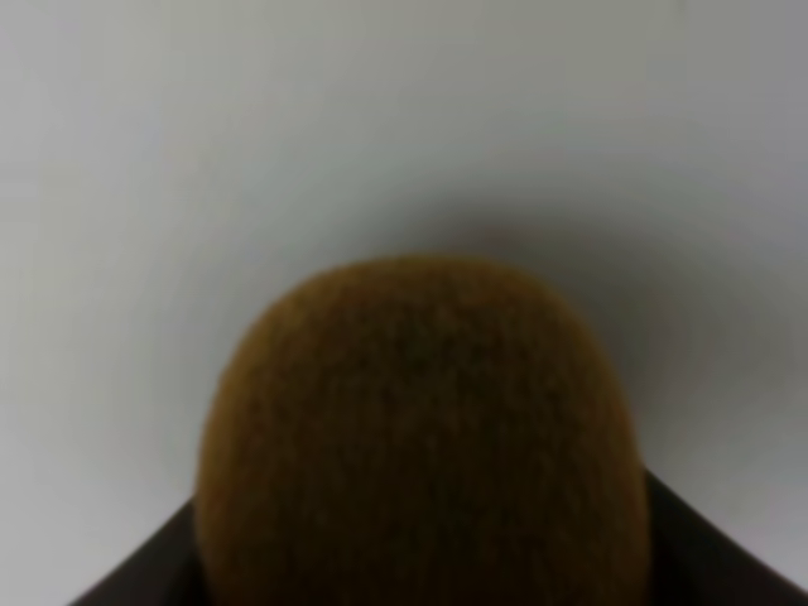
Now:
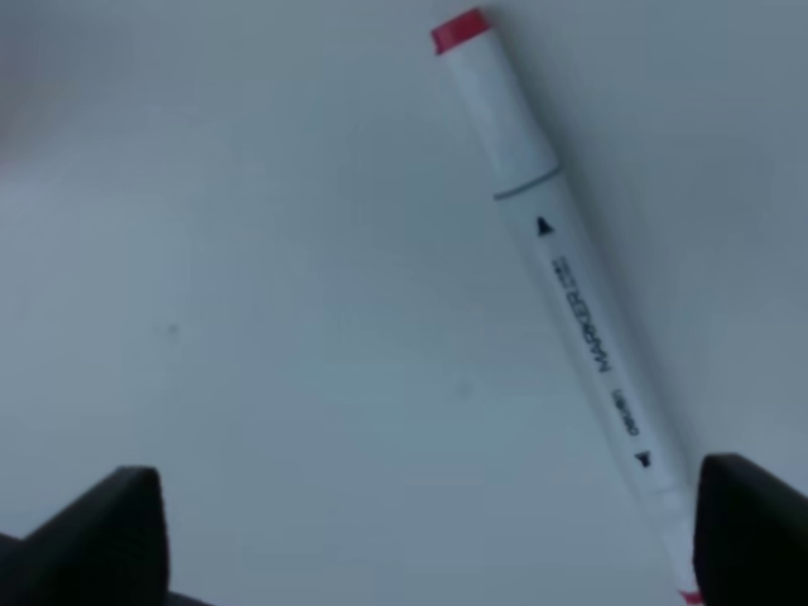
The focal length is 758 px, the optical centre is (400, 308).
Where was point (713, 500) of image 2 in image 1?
on the gripper
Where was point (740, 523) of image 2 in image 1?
on the gripper
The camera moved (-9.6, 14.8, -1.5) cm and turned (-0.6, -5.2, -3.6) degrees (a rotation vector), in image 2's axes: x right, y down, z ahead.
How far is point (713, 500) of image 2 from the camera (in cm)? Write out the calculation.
In image 1: it moves with the camera, so can't triangulate
Depth ≈ 11.4 cm
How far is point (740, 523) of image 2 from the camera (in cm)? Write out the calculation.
In image 1: it moves with the camera, so can't triangulate
Depth ≈ 10.5 cm
